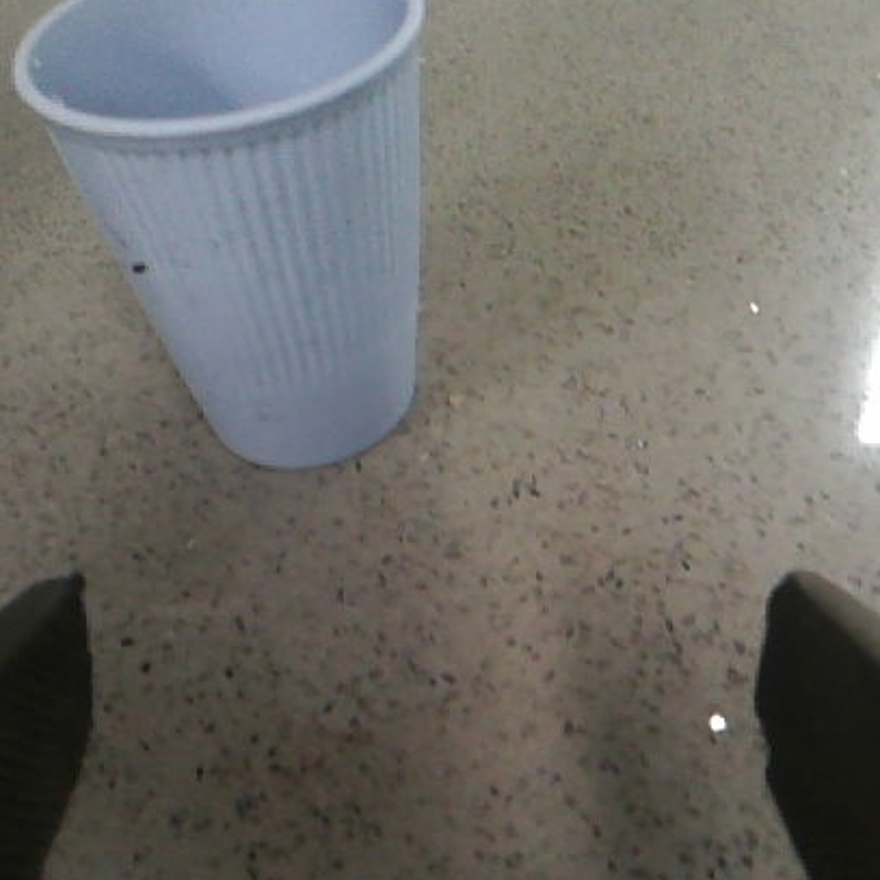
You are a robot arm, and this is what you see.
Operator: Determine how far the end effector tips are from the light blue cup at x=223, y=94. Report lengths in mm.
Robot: Approximately 186 millimeters.
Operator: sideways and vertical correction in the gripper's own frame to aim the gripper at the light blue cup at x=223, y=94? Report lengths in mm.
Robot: Left 52 millimeters, up 41 millimeters.
